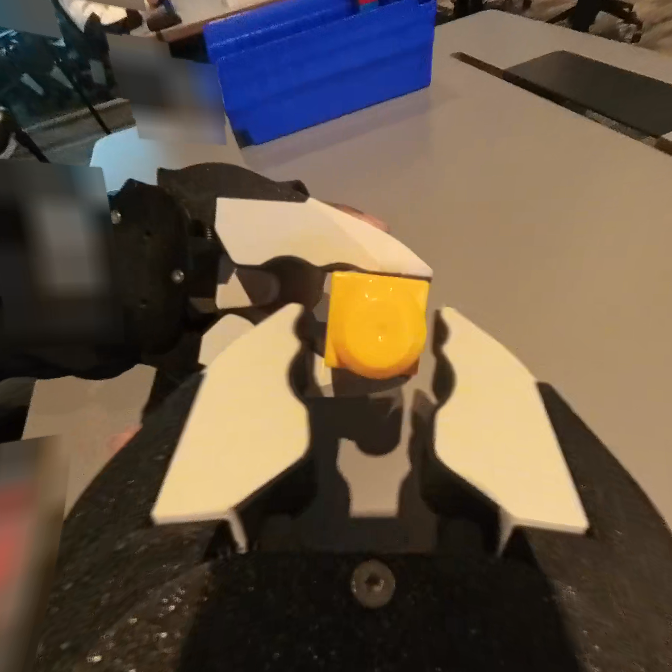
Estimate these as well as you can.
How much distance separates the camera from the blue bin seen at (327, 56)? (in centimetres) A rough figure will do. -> 44
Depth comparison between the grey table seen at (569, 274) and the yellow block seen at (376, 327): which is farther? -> grey table
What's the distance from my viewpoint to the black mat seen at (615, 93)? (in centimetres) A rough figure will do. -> 38
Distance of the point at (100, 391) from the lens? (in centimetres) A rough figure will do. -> 29
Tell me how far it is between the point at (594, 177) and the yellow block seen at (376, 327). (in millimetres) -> 338
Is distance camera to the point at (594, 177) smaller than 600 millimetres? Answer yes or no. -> yes
